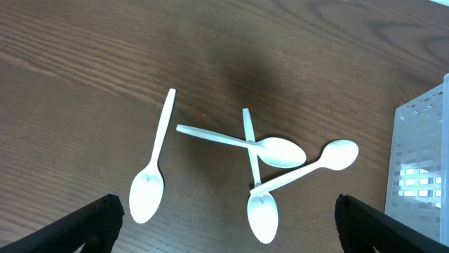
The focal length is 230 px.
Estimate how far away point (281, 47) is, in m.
0.351
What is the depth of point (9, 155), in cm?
26.5
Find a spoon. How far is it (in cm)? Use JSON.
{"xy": [147, 186], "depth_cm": 26.5}
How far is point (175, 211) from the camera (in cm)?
26.8
